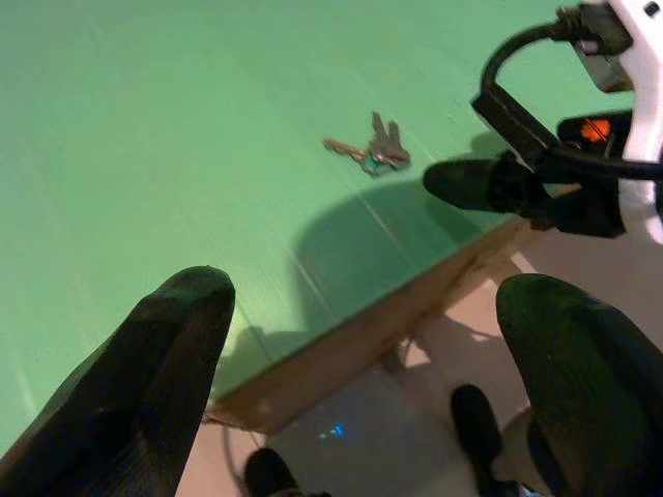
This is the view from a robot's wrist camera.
Would you say the surface at [61, 315] sits under 18 inches away from the camera? Answer yes or no. Yes.
I want to know how far the surface at [69, 107] is from the camera. Reply in plain English. Close to 12 inches.
Where along the depth axis is the surface at [291, 115], counting from the camera? Reply in plain English. Depth: 12 inches.
